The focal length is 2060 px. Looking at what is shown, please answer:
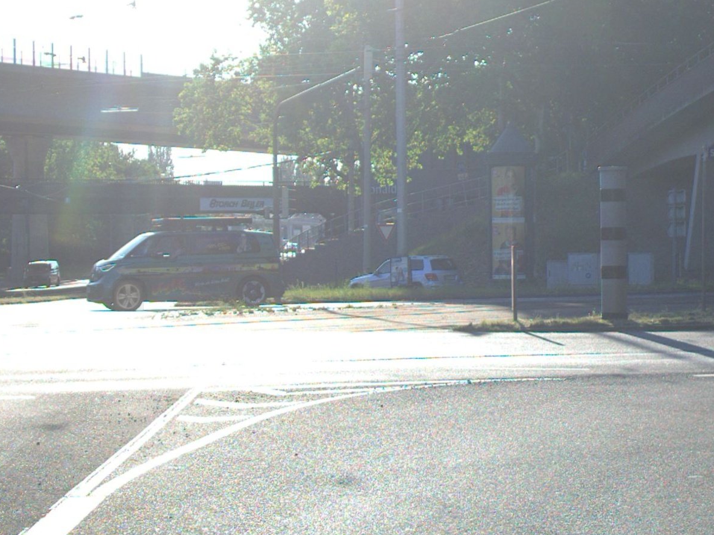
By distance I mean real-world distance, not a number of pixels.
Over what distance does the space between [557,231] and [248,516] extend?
65.4 m

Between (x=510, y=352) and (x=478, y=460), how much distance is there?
12302 mm

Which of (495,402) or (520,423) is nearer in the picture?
(520,423)

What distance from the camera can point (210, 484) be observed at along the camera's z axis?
12822 mm

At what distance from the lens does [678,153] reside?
250 ft

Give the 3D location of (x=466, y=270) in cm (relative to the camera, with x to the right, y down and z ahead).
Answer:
(381, 10, 7162)

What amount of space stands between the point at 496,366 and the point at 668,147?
181 ft

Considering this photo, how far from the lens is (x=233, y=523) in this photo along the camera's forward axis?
11002mm

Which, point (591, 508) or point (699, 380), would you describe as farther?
point (699, 380)

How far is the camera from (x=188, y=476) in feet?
43.0

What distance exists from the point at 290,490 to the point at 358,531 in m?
1.66

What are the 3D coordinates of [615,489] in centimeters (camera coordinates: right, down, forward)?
(158, 135, 1263)

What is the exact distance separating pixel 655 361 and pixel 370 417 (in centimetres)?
801

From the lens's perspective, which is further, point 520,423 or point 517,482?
point 520,423

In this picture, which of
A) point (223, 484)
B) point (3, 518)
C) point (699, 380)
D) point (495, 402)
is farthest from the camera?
point (699, 380)

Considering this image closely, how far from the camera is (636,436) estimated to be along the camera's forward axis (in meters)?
15.9

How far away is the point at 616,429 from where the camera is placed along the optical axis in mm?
16308

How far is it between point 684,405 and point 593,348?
869cm

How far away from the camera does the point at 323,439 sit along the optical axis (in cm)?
1554

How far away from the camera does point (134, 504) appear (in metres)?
11.8

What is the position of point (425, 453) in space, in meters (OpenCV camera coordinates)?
(0.49, 1.32, 14.73)

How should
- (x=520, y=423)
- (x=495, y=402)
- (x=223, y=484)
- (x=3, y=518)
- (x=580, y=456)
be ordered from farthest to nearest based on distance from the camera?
1. (x=495, y=402)
2. (x=520, y=423)
3. (x=580, y=456)
4. (x=223, y=484)
5. (x=3, y=518)

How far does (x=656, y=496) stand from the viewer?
12.4 metres
